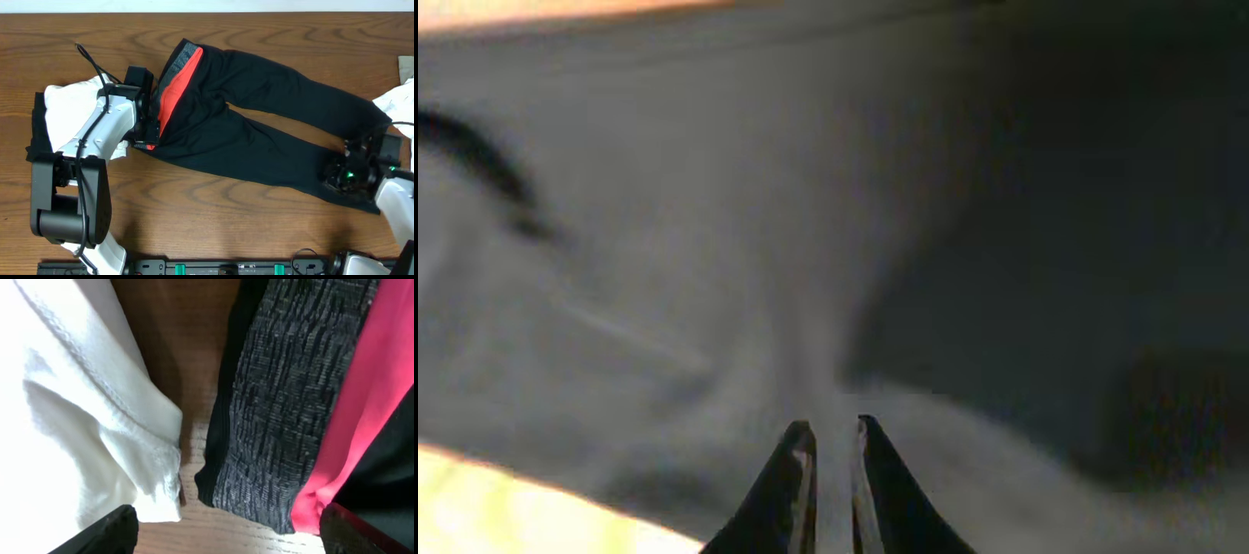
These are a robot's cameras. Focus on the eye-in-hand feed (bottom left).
Q1. What's the sideways correction so the jaws line up with the white garment at pixel (x=57, y=400)?
A1. left by 5.2 cm

